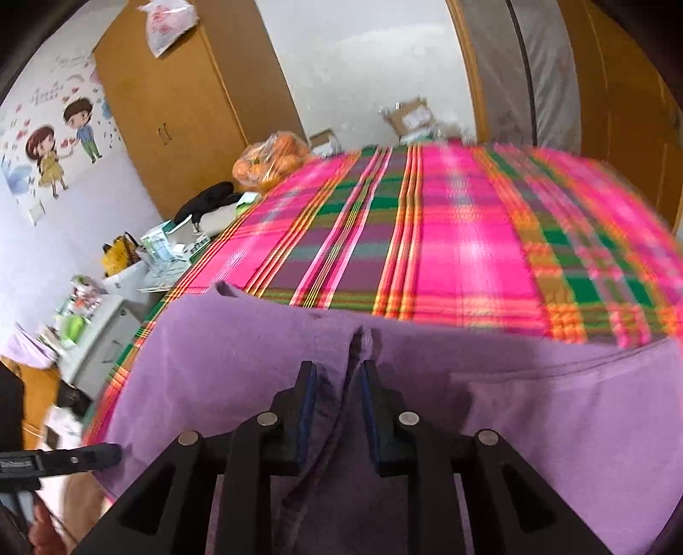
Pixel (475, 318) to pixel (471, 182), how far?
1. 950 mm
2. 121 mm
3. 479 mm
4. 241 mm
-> 4
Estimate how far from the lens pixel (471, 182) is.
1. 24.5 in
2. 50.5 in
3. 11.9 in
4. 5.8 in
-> 3
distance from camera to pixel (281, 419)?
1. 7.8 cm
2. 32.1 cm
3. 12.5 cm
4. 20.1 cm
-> 1
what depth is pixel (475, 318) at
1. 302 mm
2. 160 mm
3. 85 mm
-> 2
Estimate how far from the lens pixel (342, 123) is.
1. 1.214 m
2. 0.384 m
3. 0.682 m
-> 1
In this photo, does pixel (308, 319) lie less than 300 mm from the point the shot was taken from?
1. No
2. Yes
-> 2
